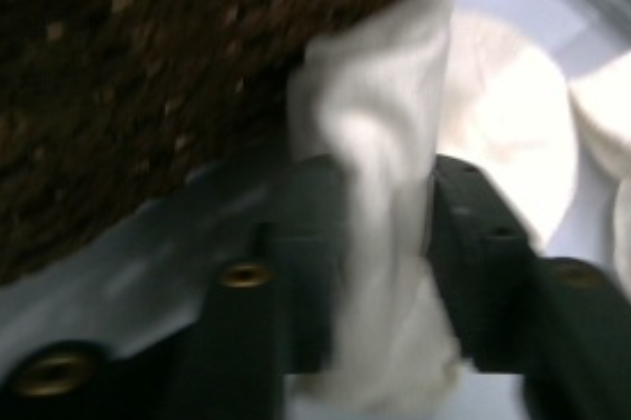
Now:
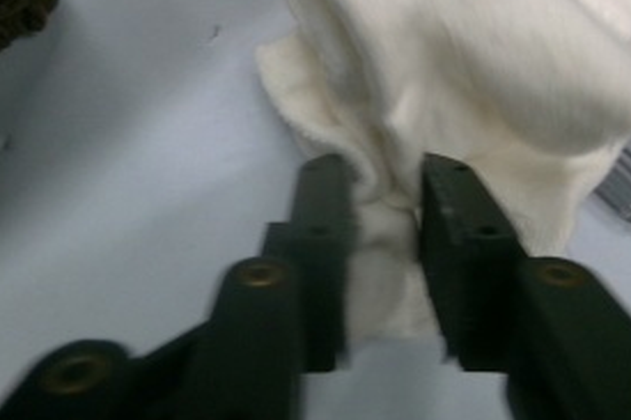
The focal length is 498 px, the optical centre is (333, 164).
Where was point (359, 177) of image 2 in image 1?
[627, 187]
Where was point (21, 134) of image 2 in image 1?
hidden
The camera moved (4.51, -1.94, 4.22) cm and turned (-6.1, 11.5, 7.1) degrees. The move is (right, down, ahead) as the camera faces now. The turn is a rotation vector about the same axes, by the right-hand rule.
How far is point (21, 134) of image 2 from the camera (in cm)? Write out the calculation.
Match in image 1: hidden, so can't triangulate
Depth by eye ≈ 9.9 cm
